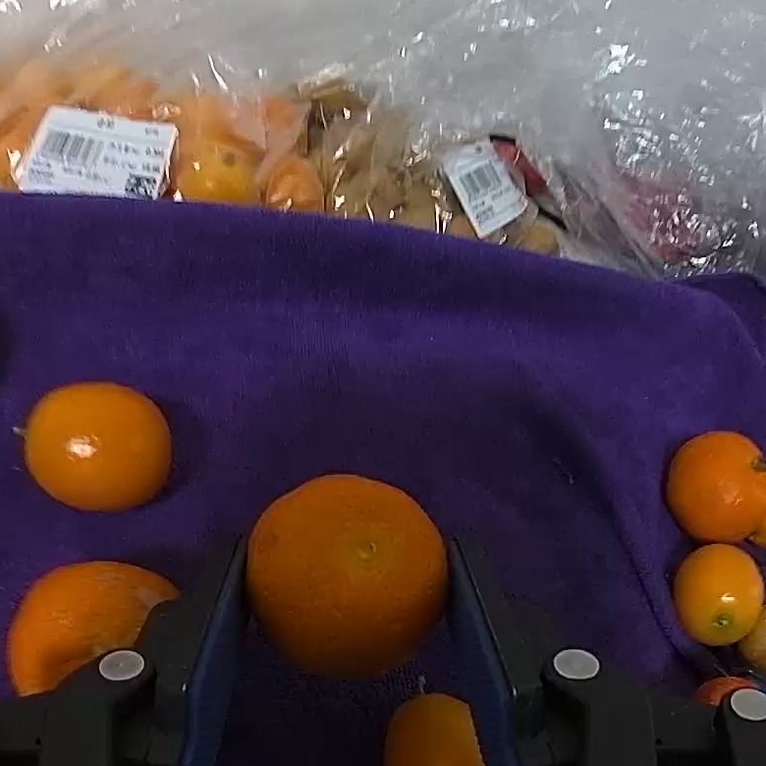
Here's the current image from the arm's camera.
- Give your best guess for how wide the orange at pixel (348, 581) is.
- 0.04 metres.
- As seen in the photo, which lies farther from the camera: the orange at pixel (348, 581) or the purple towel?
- The purple towel.
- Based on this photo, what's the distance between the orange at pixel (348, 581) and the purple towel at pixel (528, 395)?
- 0.13 metres.
